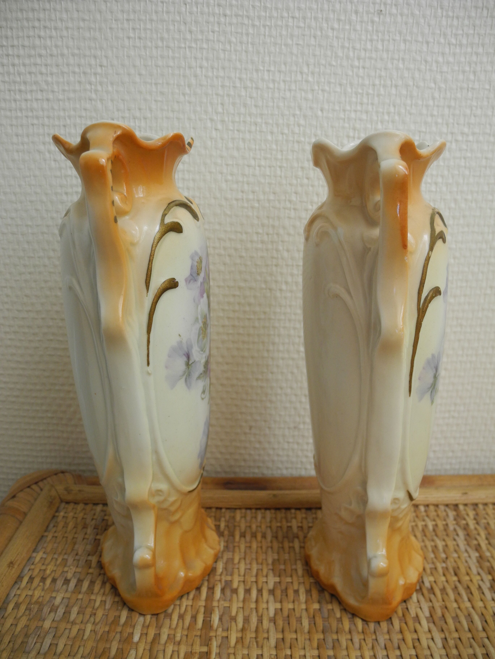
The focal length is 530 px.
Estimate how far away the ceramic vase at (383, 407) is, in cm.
30.4
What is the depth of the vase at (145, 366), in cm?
30.6
